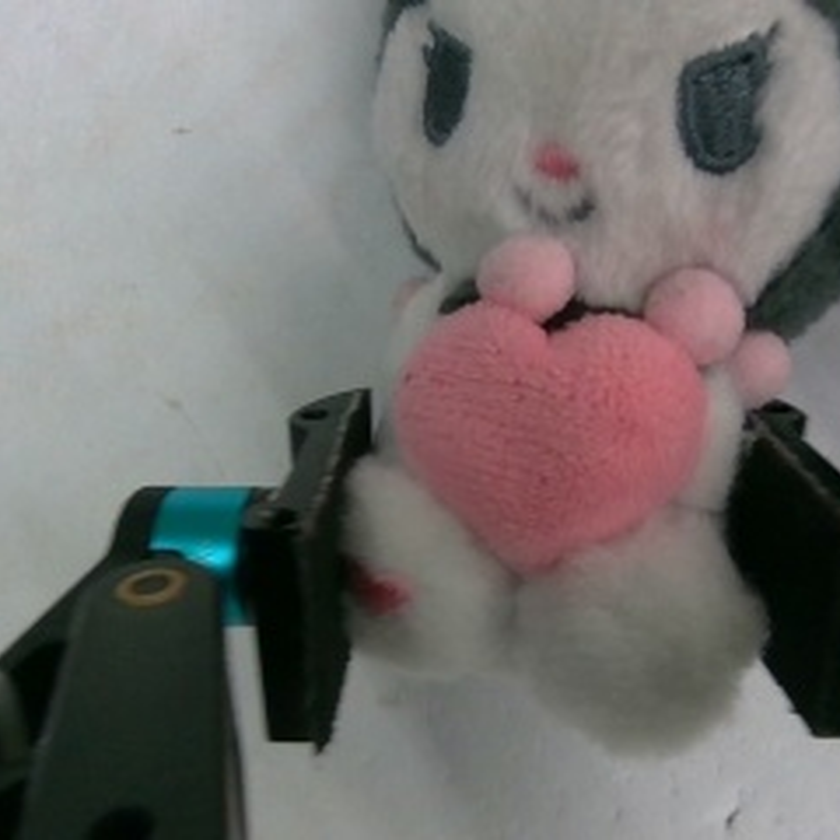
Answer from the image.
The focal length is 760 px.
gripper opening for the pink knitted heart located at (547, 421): 1.0in
